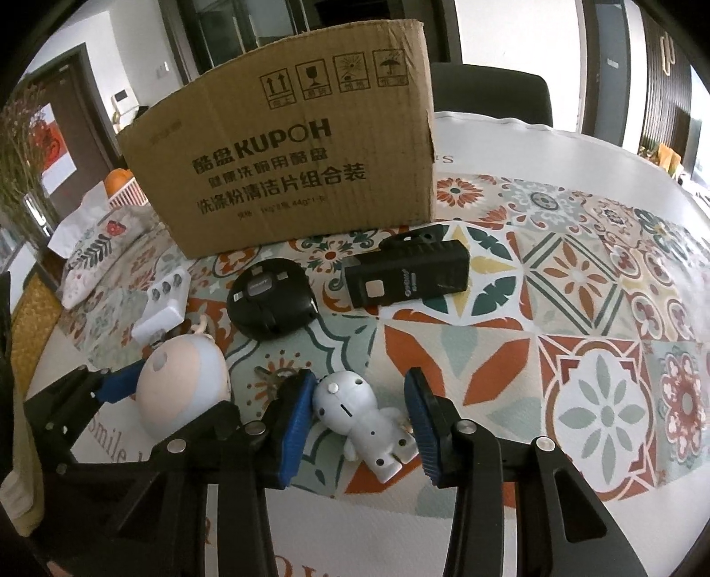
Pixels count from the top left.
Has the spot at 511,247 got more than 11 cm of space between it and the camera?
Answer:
yes
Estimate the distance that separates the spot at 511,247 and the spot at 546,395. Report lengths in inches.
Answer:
approx. 4.3 in
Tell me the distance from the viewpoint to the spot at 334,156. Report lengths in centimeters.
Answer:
approx. 15.3 cm
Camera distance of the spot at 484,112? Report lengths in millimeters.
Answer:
approx. 499 mm
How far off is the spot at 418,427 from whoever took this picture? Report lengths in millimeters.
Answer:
approx. 91 mm
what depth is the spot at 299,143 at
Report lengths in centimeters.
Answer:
approx. 14.5 cm
